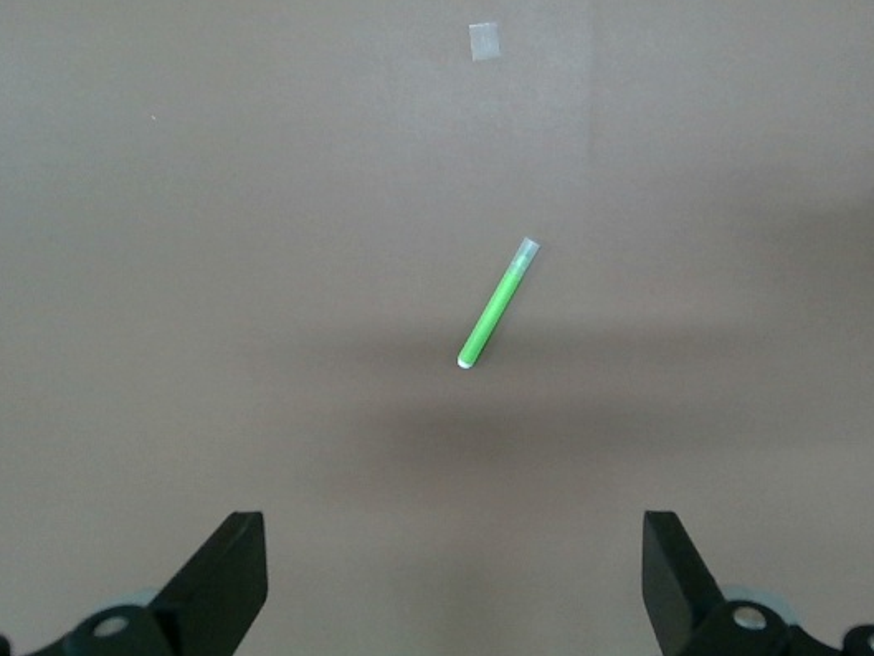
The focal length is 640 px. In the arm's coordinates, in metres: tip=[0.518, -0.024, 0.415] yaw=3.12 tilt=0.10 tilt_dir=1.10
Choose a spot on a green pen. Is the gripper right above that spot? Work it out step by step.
Green pen: at (503, 293)
Going straight down, the gripper lands at: (505, 268)
Error right in the picture ≈ -0.003 m
Error up in the picture ≈ -0.021 m
Picture right, in the arm's axes = (cos(yaw), sin(yaw)) = (cos(3.12), sin(3.12)) = (-1.000, 0.022)
Picture up, in the arm's axes = (-sin(yaw), cos(yaw)) = (-0.022, -1.000)
Move = error right × picture right + error up × picture up = -0.003 × (-1.000, 0.022) + (-0.021) × (-0.022, -1.000) = (0.003, 0.021) m
Goal = tip + move = (0.518, -0.024) + (0.003, 0.021) = (0.521, -0.003) m
Distance to move = √(0.003² + 0.021²) = 0.021 m
Lined up (within 0.02 m)? 0.021 ≥ 0.02, so no
